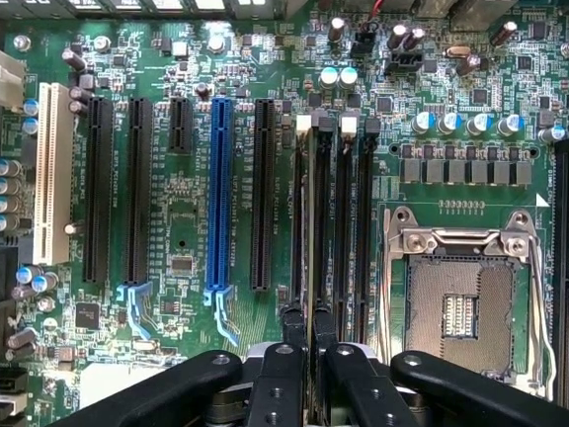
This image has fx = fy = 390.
depth of the empty processor socket at (463,305)
[mm] Leave out the unit.
189
So how far away from us is the ram at (307,216) in this picture, in mm? Leave out the unit.
188
Report the depth value at the spot at (246,20). [mm] Leave out the unit.
194
What's the distance to the spot at (473,181) from the camera position, in mm? Leave out the unit.
184
The spot at (448,205) and the empty processor socket at (463,305): distance, in mm? Leave out the unit.
49
Give me the range from the camera to the spot at (341,257). [mm] Leave out the unit.
189
Find the distance between the ram at (307,216) and the spot at (246,20). [mm] Leave out the unit.
104
Work out how far the spot at (448,205) is from the camera's viewpoint. [mm] Leave out the unit.
191
